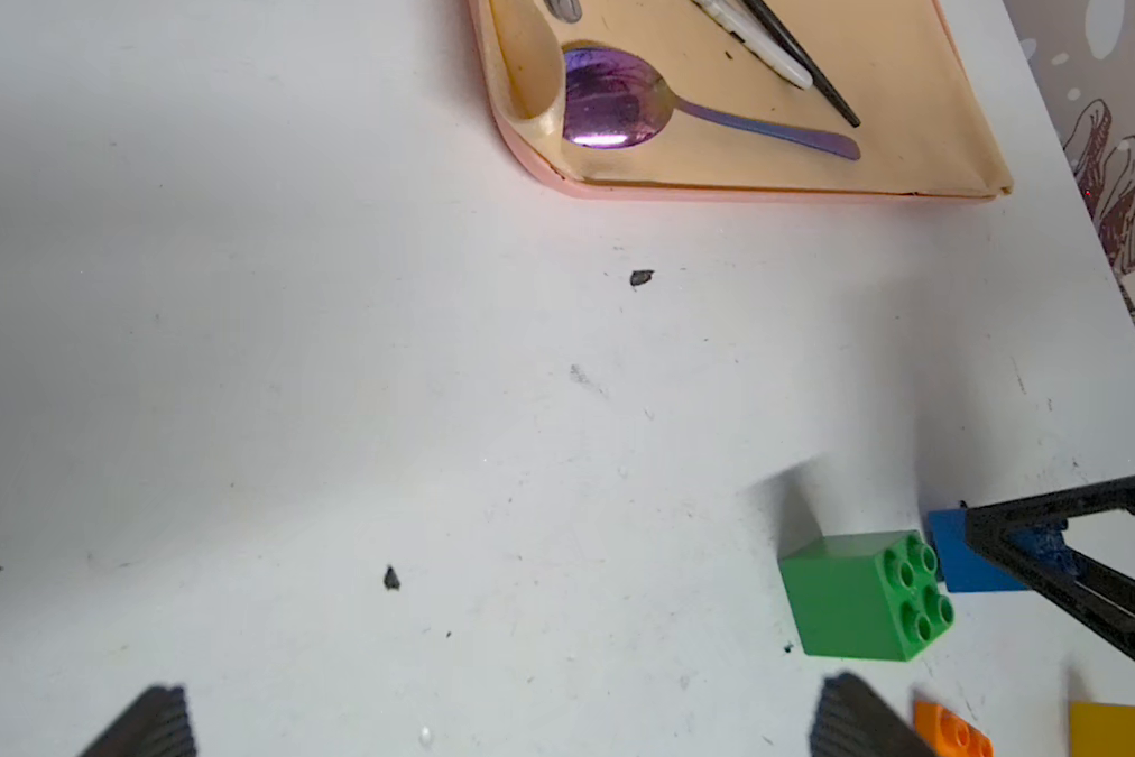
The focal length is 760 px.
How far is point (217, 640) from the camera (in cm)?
17.0
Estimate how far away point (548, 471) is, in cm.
23.4
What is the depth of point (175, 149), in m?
0.199
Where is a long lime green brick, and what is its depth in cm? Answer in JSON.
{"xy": [868, 603], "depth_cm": 25.2}
